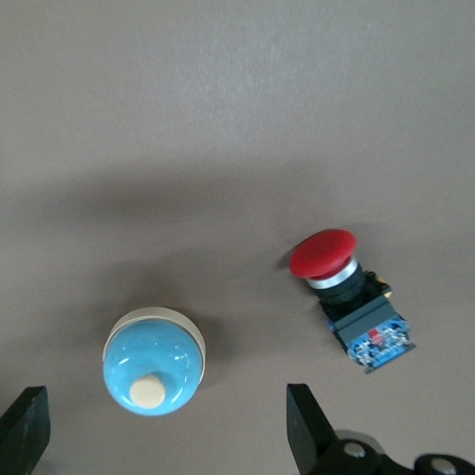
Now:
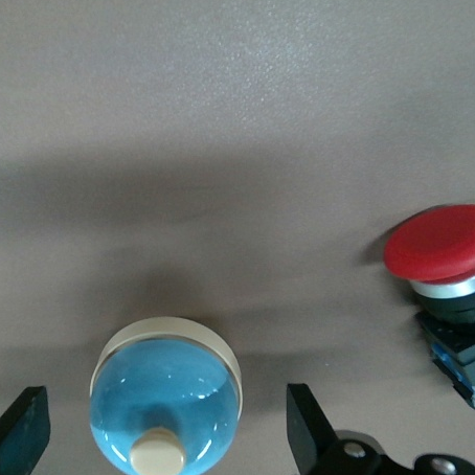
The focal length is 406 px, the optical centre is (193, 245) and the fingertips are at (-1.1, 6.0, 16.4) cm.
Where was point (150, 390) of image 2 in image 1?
[142, 352]
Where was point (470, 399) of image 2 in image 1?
[347, 353]
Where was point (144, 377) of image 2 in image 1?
[139, 344]
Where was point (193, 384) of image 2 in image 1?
[171, 349]
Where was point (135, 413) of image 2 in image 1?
[133, 366]
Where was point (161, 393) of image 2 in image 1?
[150, 354]
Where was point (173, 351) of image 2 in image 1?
[157, 328]
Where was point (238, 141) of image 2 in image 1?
[201, 173]
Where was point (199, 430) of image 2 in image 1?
[174, 377]
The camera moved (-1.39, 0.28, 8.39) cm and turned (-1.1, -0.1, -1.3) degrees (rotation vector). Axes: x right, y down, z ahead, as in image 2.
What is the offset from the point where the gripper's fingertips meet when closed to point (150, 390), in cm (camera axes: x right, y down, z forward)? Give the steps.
Match in image 1: (142, 352)
Lens distortion: small
Corrected for the turn = (142, 352) rotated by (1.1, 0.1, 1.3) degrees = (141, 343)
Parallax in y = 343 - 390 = -47 px
Pixels from centre = 343 - 245 = 98 px
Depth = (focal length * move down - pixels from centre * move ahead) / parallax = (406 * 0.28 - 98 * 8.39) / (-47) = (113.68 - 822.22) / (-47) = -708.54 / (-47) = 15.1 cm
Right of the camera = (x - centre x) * depth / focal length = (150 - 193) * 15.1 / 406 = -1.6 cm
Down from the camera = (y - centre y) * depth / focal length = (390 - 245) * 15.1 / 406 = 5.4 cm
From the fingertips = (right, down, depth) - fingertips = (-1.6, 5.4, 15.1) - (-1.1, 6.0, 16.4) = (-0.5, -0.6, -1.3) cm
Between the fingers? yes
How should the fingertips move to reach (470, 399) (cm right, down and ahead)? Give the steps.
Match in image 1: (347, 353)
Lens distortion: small
Corrected for the turn = (347, 353) rotated by (1.1, 0.1, 1.3) degrees = (345, 348)
Parallax in x = 345 - 470 = -125 px
Pixels from centre = 345 - 193 = 152 px
Depth = (focal length * move right - pixels from centre * move ahead) / parallax = (406 * (-1.39) - 152 * 8.39) / (-125) = (-564.34 - 1275.28) / (-125) = -1839.62 / (-125) = 14.7 cm
Right of the camera = (x - centre x) * depth / focal length = (470 - 193) * 14.7 / 406 = 10.0 cm
Down from the camera = (y - centre y) * depth / focal length = (399 - 245) * 14.7 / 406 = 5.6 cm
From the fingertips = (right, down, depth) - fingertips = (10.0, 5.6, 14.7) - (-1.1, 6.0, 16.4) = (11.1, -0.4, -1.7) cm
Between the fingers? no
